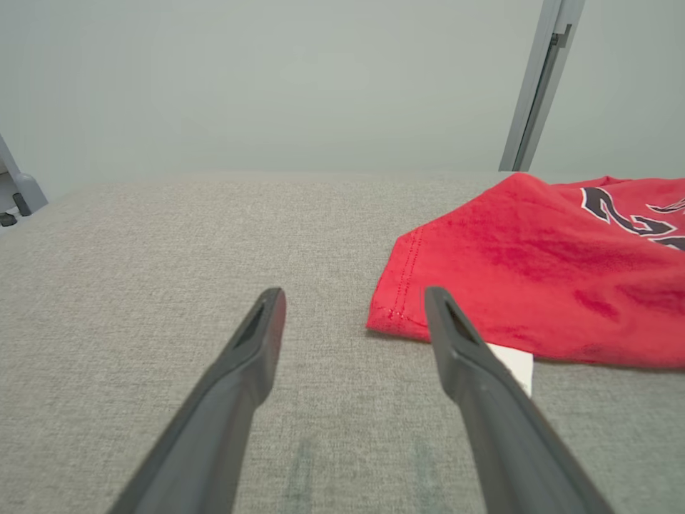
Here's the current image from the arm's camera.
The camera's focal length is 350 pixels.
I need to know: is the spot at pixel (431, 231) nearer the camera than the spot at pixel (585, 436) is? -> no
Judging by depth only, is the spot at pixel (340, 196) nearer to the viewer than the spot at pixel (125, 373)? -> no
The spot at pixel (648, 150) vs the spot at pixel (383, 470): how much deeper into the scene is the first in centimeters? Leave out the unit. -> 52
